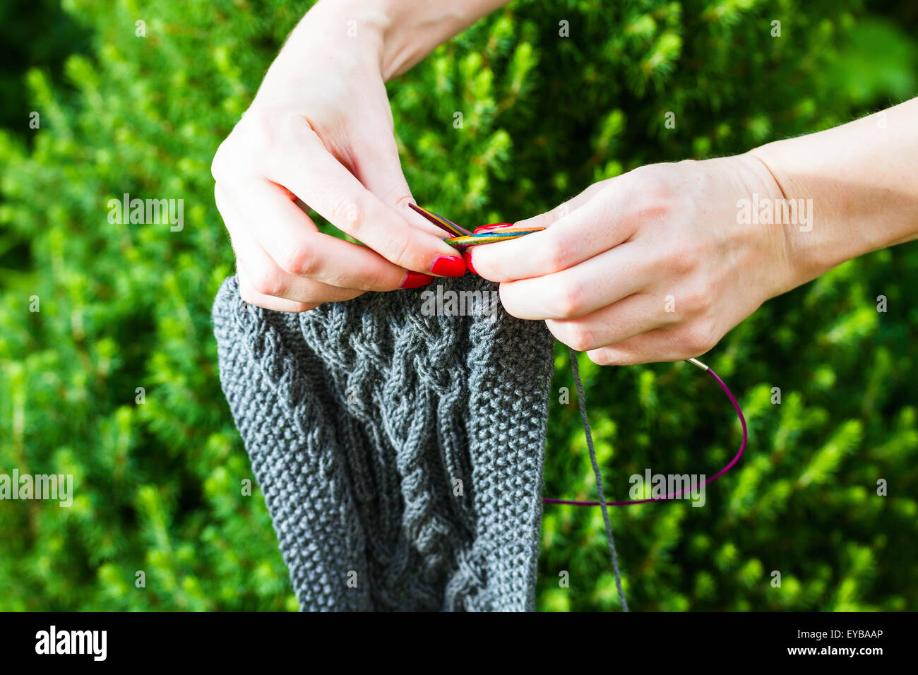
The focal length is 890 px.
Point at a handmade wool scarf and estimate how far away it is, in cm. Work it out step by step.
Pixel: (395, 445)
Edges: (232, 277), (532, 608)
Size in the image = √((532 - 232)² + (608 - 277)²) = 447 px
Actual size ≈ 18.2 cm
Depth = focal length × actual size / size in the image = 890 × 18.2 / 447 = 36.2 cm
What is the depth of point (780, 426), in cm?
46.0
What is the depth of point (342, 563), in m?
0.38
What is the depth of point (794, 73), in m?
0.50
